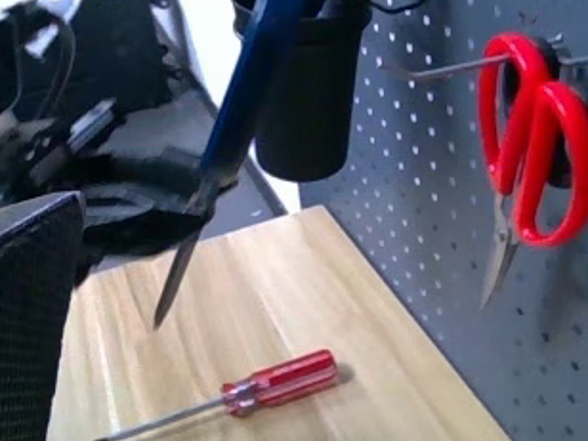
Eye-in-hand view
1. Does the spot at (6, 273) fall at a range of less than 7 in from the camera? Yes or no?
Yes.
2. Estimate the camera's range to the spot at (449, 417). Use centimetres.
About 50.5 cm.
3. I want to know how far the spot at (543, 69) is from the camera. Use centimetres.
About 29.7 cm.
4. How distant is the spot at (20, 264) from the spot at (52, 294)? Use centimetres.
About 1.1 cm.
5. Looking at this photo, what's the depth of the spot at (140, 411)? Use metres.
About 0.547 m.
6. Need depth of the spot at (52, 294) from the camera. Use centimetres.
About 8.9 cm.
